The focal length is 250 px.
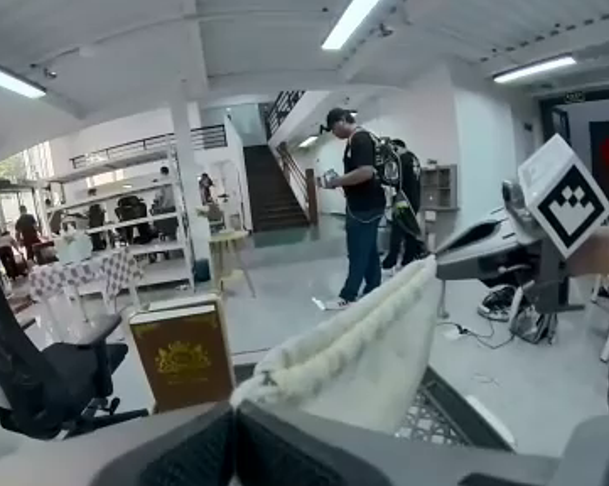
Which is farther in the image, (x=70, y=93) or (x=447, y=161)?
(x=447, y=161)

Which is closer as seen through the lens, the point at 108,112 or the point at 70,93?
the point at 70,93

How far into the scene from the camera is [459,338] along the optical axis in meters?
1.776

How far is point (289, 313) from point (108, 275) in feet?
5.524

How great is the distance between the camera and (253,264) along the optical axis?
4.057 meters

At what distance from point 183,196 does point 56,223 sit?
199.7 cm

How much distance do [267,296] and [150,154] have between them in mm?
2341

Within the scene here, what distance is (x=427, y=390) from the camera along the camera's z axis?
1.605 ft

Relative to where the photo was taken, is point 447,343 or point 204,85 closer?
point 447,343

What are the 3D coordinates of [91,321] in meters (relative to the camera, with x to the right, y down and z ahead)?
(-2.356, 0.854, 2.107)

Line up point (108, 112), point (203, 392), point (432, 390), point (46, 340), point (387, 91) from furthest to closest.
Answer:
point (387, 91) → point (108, 112) → point (46, 340) → point (432, 390) → point (203, 392)

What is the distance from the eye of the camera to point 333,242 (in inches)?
172.70

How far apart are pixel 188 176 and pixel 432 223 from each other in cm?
372.5

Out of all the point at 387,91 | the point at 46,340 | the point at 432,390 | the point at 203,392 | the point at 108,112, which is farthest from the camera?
the point at 387,91

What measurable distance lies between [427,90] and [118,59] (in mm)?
4256

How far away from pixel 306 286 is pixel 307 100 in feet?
12.535

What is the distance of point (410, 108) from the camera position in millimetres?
4247

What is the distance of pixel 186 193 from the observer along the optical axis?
3374mm

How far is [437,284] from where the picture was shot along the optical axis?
279mm

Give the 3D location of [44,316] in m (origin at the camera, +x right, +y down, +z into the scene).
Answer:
(-3.285, 0.878, 2.073)

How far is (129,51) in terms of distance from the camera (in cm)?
198.3

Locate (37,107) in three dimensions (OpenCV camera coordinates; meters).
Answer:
(-3.172, -1.945, 1.944)

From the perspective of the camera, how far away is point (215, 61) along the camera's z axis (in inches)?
111.43
